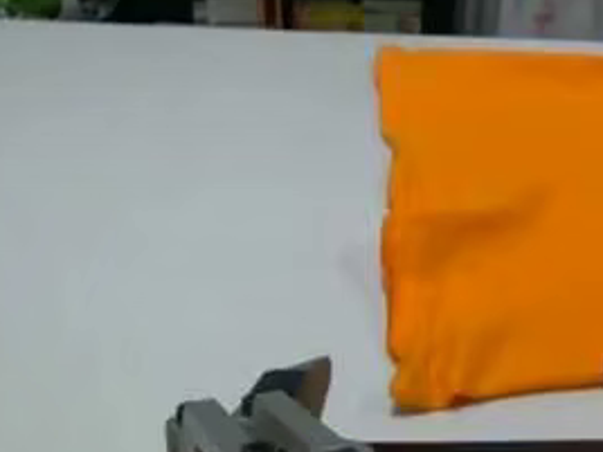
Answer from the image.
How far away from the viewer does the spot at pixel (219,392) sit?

around 307 mm

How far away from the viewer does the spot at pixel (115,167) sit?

around 485 mm

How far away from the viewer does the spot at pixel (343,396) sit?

around 298 mm

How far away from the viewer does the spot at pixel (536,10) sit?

around 1527 mm

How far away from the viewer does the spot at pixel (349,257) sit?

around 386 mm

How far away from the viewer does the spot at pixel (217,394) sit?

around 305 mm

